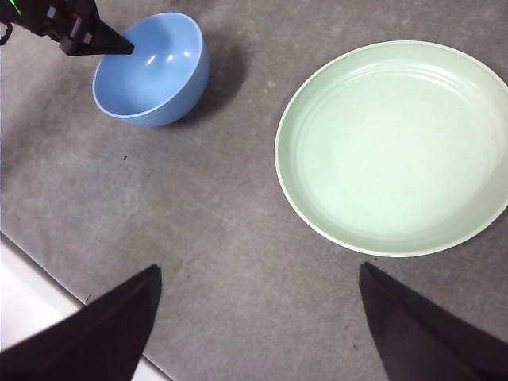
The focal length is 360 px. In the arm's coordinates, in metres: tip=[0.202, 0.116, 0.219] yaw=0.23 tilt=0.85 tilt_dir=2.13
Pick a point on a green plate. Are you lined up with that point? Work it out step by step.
Green plate: pixel (393, 146)
Going straight down, the gripper lands at: (341, 320)
Gap right in the image: about 0.059 m
Gap up in the image: about 0.145 m
Image right, in the arm's axes = (cos(yaw), sin(yaw)) = (cos(0.23), sin(0.23)) = (0.974, 0.228)
Image up, in the arm's axes = (-sin(yaw), cos(yaw)) = (-0.228, 0.974)
Move = gap right * image right + gap up * image up = 0.059 * (0.974, 0.228) + 0.145 * (-0.228, 0.974) = (0.024, 0.155) m
Target = tip + move = (0.202, 0.116) + (0.024, 0.155) = (0.226, 0.271) m
Distance to move = sqrt(0.024^2 + 0.155^2) = 0.157 m
Lined up (within 0.02 m)? 0.157 >= 0.02, so no
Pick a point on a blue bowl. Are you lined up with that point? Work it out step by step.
Blue bowl: pixel (152, 67)
Going straight down, the gripper lands at: (341, 320)
Gap right in the image: about -0.196 m
Gap up in the image: about 0.285 m
Image right, in the arm's axes = (cos(yaw), sin(yaw)) = (cos(0.23), sin(0.23)) = (0.974, 0.228)
Image up, in the arm's axes = (-sin(yaw), cos(yaw)) = (-0.228, 0.974)
Move = gap right * image right + gap up * image up = -0.196 * (0.974, 0.228) + 0.285 * (-0.228, 0.974) = (-0.256, 0.233) m
Target = tip + move = (0.202, 0.116) + (-0.256, 0.233) = (-0.054, 0.349) m
Distance to move = sqrt((-0.256)^2 + 0.233^2) = 0.346 m
Lined up (within 0.02 m)? 0.346 >= 0.02, so no
